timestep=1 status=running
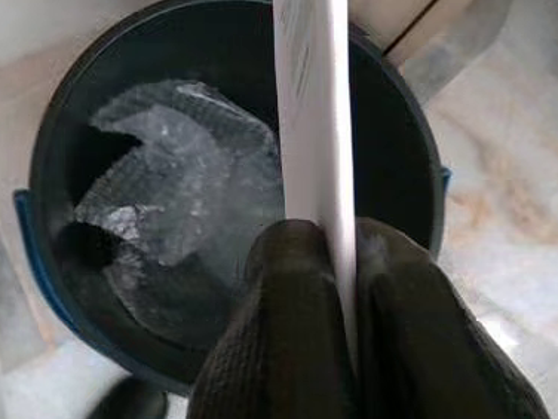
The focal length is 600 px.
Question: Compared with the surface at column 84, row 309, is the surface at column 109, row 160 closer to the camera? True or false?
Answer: False.

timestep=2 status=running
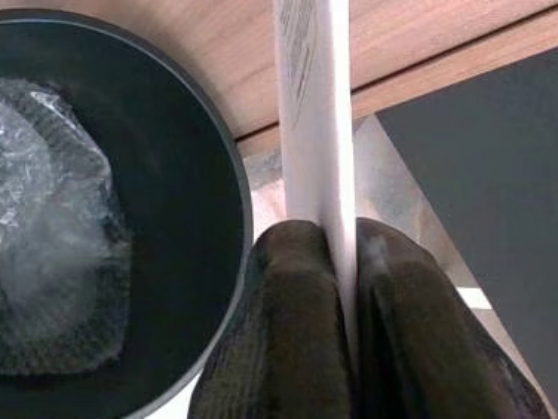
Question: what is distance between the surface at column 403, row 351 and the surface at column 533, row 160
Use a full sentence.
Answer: A straight line from the surface at column 403, row 351 to the surface at column 533, row 160 would be 50.2 centimetres long.

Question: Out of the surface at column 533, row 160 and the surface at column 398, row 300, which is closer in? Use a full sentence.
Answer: From the camera's viewpoint, the closer of the surface at column 533, row 160 and the surface at column 398, row 300 is the surface at column 398, row 300.

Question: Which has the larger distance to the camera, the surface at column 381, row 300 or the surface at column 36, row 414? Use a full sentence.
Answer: Of the surface at column 381, row 300 and the surface at column 36, row 414, the one sitting further away is the surface at column 36, row 414.

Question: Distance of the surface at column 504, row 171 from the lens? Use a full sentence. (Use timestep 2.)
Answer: The picture puts the surface at column 504, row 171 at a depth of 55.0 centimetres.

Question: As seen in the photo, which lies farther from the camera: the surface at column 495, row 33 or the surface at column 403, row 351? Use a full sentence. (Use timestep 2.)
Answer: Of the surface at column 495, row 33 and the surface at column 403, row 351, the one sitting further away is the surface at column 495, row 33.

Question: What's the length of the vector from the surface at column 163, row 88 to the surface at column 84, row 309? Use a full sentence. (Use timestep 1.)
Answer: Measured point to point, the surface at column 163, row 88 and the surface at column 84, row 309 are 20.8 centimetres apart.

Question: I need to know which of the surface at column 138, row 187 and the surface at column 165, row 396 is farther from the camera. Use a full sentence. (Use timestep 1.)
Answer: Between the surface at column 165, row 396 and the surface at column 138, row 187, the one that lies farther from the camera is the surface at column 165, row 396.

